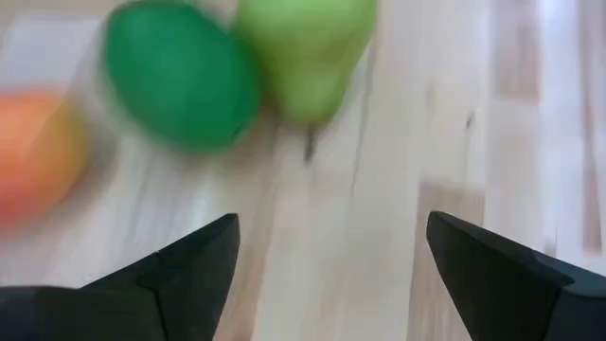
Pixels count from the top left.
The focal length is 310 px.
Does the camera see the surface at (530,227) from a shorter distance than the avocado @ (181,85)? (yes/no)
no
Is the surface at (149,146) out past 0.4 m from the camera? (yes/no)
no
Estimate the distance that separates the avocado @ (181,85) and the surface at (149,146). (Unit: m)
0.061 m
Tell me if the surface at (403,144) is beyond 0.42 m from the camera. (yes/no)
no
